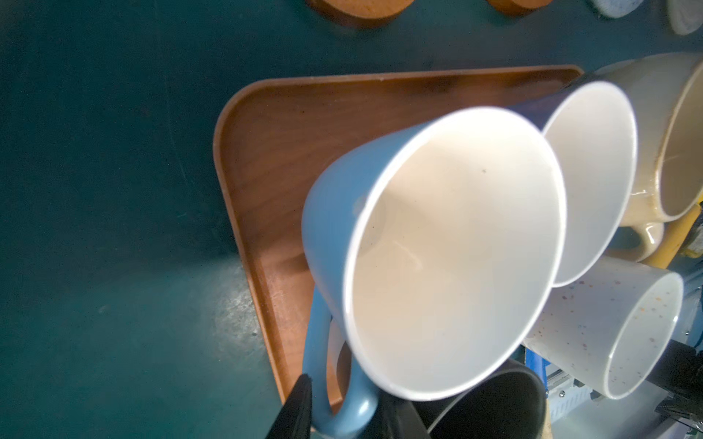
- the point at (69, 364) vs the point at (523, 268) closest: The point at (523, 268).
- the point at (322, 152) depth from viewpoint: 15 cm.
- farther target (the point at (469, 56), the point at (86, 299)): The point at (469, 56).
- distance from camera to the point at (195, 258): 14 cm.
